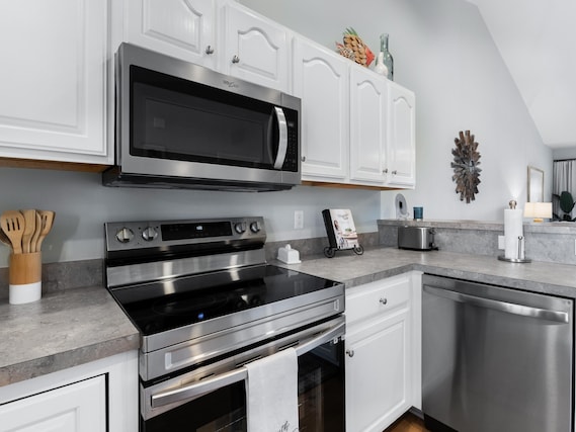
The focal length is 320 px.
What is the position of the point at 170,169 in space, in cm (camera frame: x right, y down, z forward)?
(-40, -16, 109)

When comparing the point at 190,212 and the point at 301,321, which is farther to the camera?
the point at 190,212

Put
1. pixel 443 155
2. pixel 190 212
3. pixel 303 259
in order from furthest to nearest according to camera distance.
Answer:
pixel 443 155
pixel 303 259
pixel 190 212

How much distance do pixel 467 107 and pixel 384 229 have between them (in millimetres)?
2296

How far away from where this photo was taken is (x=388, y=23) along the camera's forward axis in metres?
2.67

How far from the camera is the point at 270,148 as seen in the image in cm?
137

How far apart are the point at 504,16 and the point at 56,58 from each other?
16.8 feet

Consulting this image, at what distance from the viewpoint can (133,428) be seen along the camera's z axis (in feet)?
2.65

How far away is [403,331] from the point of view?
5.42ft

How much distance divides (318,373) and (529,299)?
3.04 feet

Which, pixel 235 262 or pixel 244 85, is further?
pixel 235 262

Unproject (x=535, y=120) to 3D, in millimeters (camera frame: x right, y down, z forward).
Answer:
(4789, -1843, 6096)

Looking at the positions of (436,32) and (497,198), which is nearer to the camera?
(436,32)

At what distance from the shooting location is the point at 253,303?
104cm

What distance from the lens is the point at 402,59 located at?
2.83 metres

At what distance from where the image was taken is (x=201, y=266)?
57.1 inches

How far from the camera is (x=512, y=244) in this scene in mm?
1760

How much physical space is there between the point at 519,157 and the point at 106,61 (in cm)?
622

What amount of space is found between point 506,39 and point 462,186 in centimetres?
256

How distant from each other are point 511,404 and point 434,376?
345mm

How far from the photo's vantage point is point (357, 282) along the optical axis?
1388 millimetres

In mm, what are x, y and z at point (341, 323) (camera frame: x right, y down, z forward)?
(215, 429, 1266)

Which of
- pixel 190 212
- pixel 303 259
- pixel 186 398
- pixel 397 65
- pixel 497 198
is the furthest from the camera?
pixel 497 198
